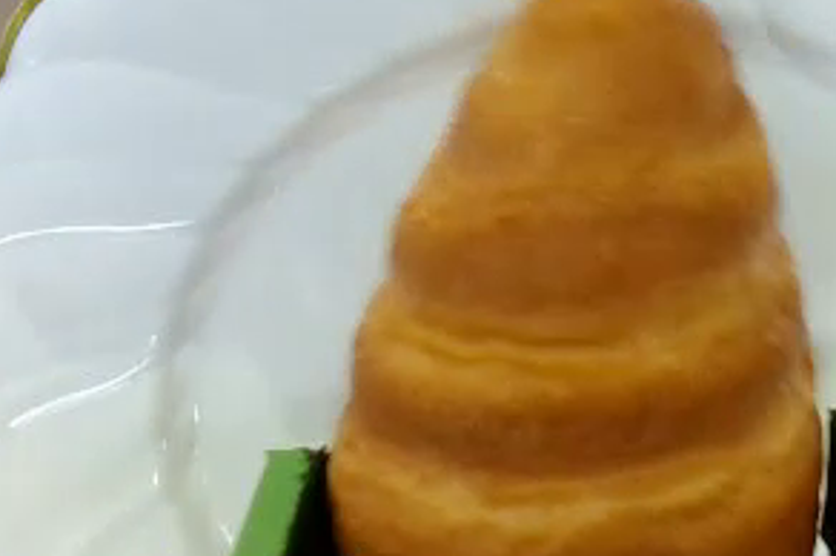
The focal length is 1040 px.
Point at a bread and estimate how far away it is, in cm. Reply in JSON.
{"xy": [579, 454], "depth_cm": 11.9}
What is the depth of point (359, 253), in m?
0.149
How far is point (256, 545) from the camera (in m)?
0.121
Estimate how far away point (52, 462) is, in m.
0.157
